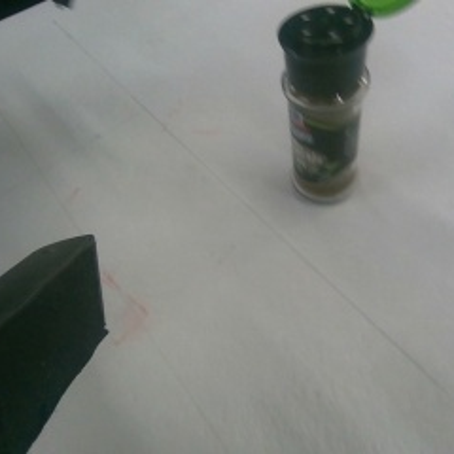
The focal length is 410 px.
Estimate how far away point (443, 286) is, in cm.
21.5
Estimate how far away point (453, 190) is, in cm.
24.8
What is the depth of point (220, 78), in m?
0.336
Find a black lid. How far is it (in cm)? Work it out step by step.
Position in the image: (324, 33)
Endpoints: (284, 51), (364, 51)
Span in the image = 364 - 284 = 80 px
Real span ≈ 3.3 cm
Depth = focal length · real span / span in the image = 410 · 3.3 / 80 = 16.9 cm
